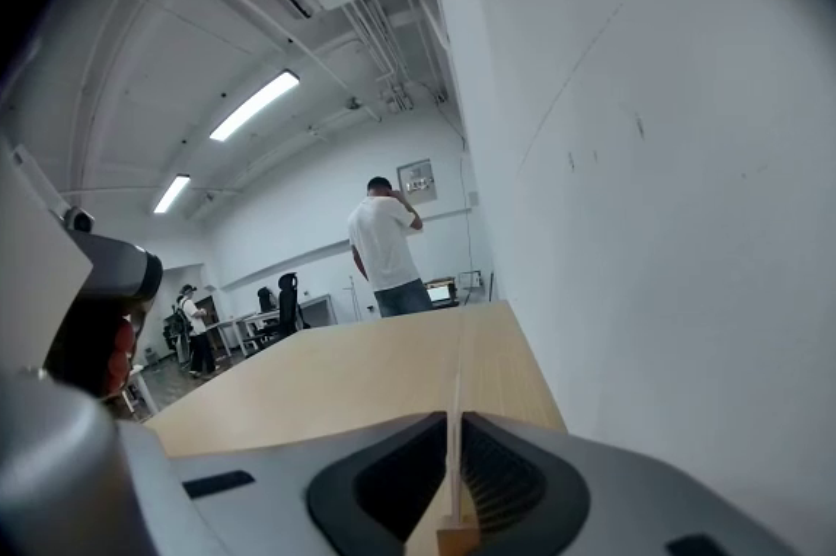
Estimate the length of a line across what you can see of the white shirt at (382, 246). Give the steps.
True size ≈ 65.1 cm
Opposite edges: (379, 197), (386, 289)
Size in the image = √((386 − 379)² + (289 − 197)²) = 92 px
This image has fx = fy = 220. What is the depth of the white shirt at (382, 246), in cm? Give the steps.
Depth = focal length × true size ÷ size in the image = 220 × 65.1 ÷ 92 = 155.7 cm
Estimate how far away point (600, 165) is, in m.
0.092
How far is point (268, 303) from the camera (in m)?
3.345
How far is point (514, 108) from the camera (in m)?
0.204
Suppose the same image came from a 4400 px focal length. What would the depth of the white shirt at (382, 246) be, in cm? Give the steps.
Depth = focal length × true size ÷ size in the image = 4400 × 65.1 ÷ 92 = 3113.5 cm
